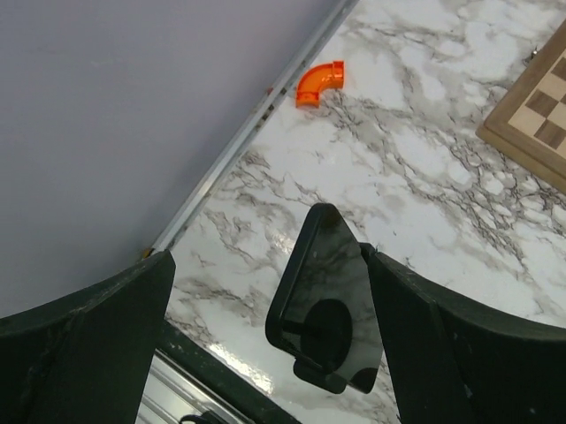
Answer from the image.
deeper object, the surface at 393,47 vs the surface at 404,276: The surface at 393,47.
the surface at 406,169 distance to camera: 44.2 cm.
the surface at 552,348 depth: 4.8 cm.
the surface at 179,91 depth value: 35.0 cm.
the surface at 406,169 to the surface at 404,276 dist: 36.2 cm.
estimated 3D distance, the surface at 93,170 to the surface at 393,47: 42.6 cm.
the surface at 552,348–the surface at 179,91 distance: 36.5 cm.
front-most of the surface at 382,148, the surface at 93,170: The surface at 93,170.
